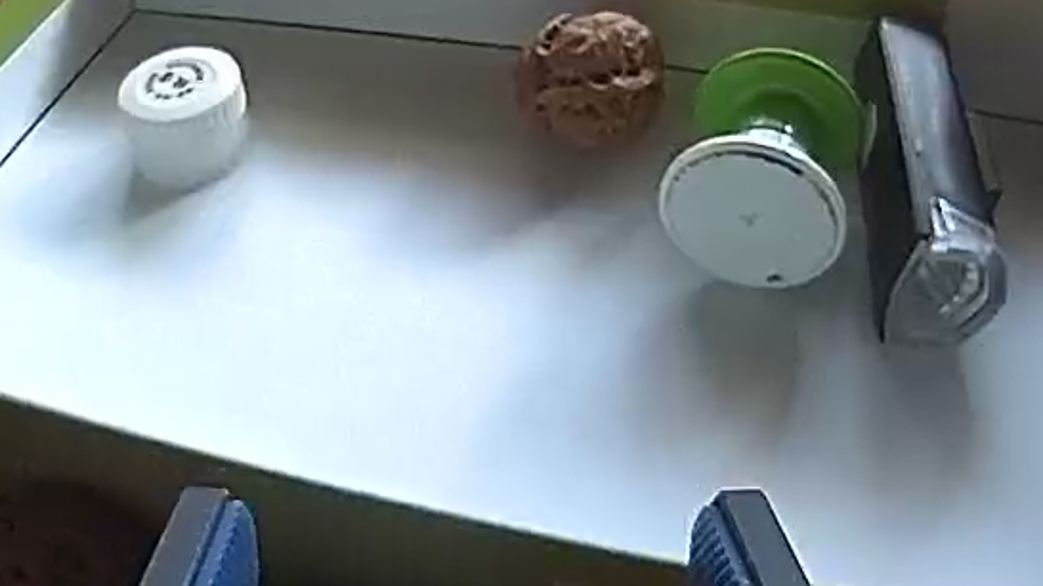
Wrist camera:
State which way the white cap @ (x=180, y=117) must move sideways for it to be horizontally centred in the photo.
Right
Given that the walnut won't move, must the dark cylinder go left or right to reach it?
Left
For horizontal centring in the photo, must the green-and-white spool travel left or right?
Left
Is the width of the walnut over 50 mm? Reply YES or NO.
NO
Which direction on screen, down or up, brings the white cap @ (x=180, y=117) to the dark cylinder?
Down
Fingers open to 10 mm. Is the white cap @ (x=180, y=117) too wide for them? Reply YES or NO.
YES
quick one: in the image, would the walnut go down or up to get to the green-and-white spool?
Down
